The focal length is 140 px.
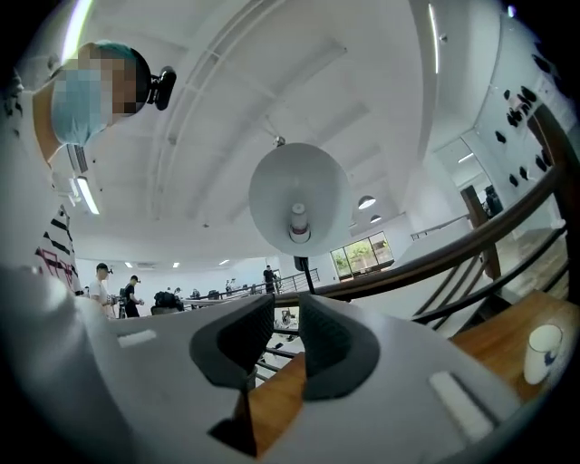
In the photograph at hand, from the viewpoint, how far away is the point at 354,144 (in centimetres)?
330.0

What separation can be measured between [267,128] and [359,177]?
11.926 ft

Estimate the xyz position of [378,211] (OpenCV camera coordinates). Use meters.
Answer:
(4.630, -0.857, 6.239)

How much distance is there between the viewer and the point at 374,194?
5.394 meters

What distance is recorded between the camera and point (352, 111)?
7.920ft

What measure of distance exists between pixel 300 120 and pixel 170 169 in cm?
312.7

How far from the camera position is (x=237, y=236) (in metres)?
5.565

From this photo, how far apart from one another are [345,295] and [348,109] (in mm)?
3661

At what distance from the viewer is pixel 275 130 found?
2.580 m

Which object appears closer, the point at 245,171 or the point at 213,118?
the point at 213,118

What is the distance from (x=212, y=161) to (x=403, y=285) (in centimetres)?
371.0

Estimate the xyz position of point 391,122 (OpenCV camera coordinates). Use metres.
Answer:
(2.570, -2.612, 2.376)

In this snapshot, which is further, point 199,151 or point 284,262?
point 284,262

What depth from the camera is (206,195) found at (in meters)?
3.641

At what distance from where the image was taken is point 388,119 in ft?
7.615

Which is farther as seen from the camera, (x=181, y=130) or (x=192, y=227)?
(x=192, y=227)

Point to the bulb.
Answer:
(298, 221)

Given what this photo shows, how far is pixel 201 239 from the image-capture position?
469.1 centimetres
